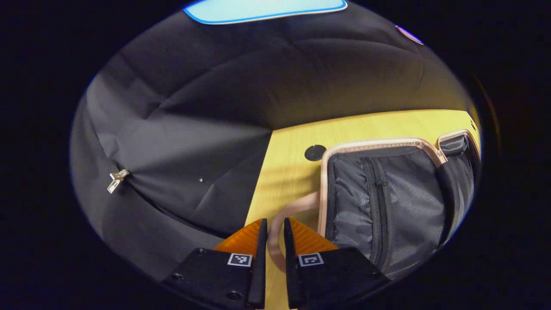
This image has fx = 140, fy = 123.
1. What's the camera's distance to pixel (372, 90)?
8.4 in
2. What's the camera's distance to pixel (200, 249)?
2.5 in
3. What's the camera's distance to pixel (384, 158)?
6.9 in
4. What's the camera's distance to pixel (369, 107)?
10.6 in
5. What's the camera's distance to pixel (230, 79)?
8.5 in
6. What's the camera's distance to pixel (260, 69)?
7.8 in
